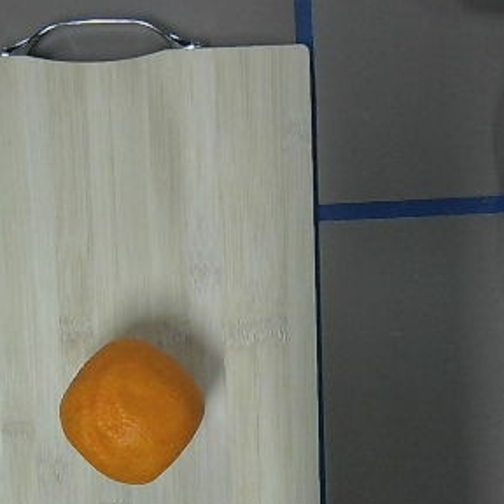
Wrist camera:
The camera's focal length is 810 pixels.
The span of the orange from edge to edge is 6.9cm.
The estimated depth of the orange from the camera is 41.6cm.
